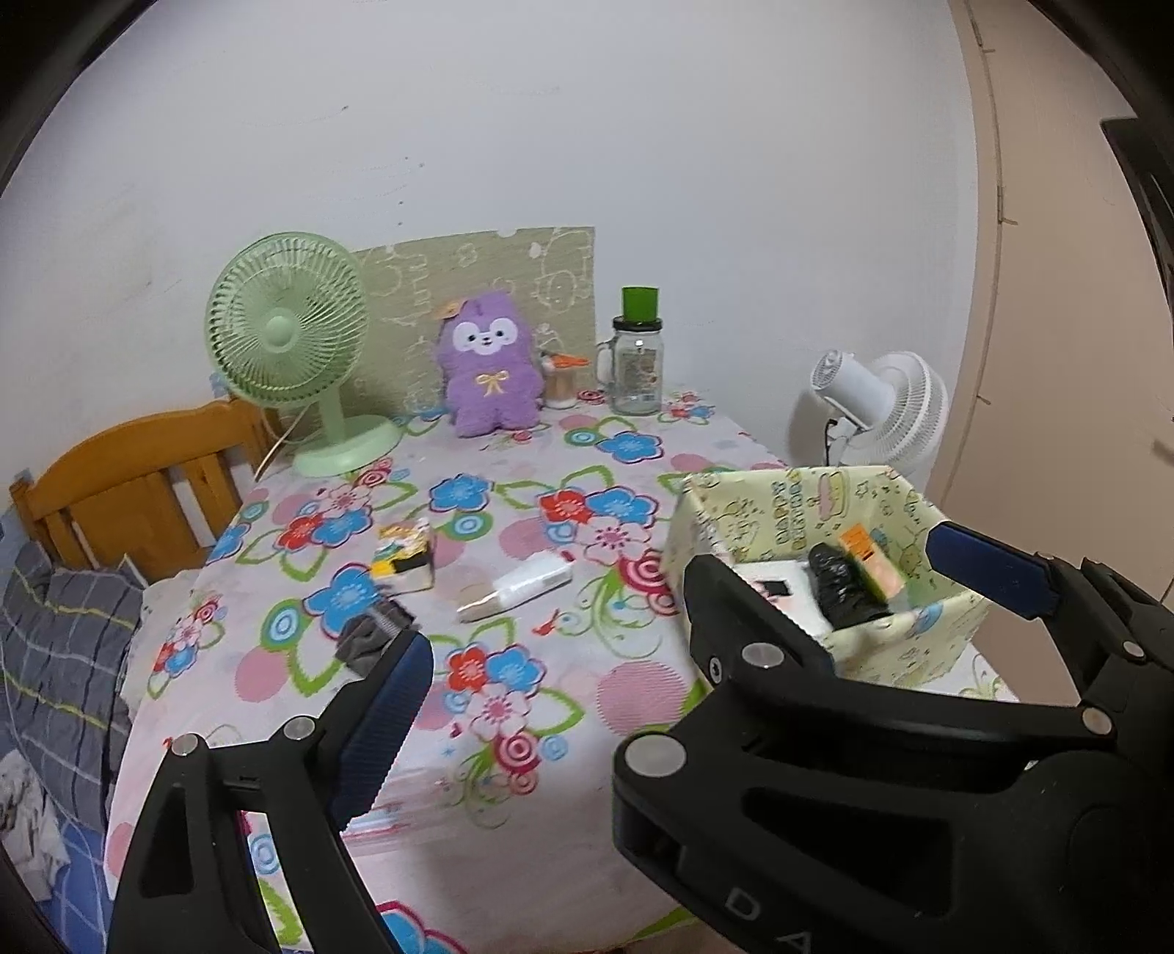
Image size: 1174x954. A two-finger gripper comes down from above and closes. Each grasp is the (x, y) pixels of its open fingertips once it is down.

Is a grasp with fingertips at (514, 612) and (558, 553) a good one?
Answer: No

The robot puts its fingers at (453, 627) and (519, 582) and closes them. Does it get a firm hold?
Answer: No

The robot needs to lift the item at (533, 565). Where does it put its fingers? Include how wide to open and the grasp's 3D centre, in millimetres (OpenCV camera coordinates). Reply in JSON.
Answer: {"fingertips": [[496, 572], [534, 620]], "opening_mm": 65, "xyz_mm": [-60, 63, 343]}

